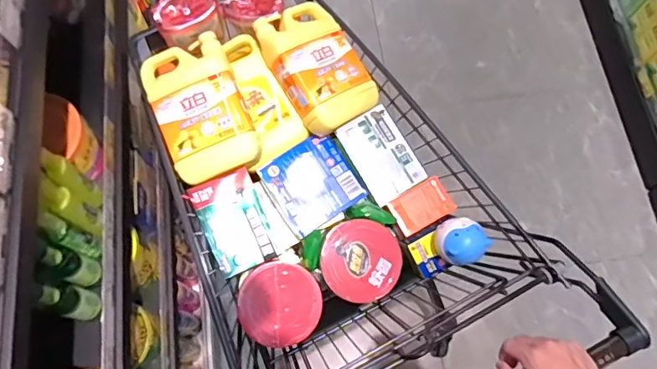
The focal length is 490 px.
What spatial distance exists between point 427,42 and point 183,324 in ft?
4.309

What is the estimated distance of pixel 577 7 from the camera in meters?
1.835

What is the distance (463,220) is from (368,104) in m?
0.269

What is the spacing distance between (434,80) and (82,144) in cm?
137.7

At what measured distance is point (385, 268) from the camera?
0.826 metres

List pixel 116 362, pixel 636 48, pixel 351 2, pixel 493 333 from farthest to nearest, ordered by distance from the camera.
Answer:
pixel 351 2
pixel 636 48
pixel 493 333
pixel 116 362

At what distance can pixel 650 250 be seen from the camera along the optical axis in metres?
1.573

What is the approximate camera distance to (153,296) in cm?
101.4

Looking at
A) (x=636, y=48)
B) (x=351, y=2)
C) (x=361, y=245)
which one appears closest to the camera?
(x=361, y=245)

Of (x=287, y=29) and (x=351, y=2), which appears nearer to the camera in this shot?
(x=287, y=29)

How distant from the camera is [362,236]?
0.828 m

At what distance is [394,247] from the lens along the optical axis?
2.729 feet

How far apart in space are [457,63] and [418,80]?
15.8 centimetres

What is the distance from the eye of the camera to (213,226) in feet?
2.712

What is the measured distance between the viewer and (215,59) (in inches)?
32.57

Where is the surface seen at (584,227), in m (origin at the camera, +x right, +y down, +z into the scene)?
(0.866, 0.146, 1.670)

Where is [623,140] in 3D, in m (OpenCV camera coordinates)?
(1.021, -0.152, 1.706)

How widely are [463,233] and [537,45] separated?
1396mm

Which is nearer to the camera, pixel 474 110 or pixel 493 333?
pixel 493 333

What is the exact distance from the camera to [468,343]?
145.2 cm

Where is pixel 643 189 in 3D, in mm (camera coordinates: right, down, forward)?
(1032, 18, 1619)

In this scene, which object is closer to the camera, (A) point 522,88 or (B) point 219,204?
(B) point 219,204

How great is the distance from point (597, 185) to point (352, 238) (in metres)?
1.192
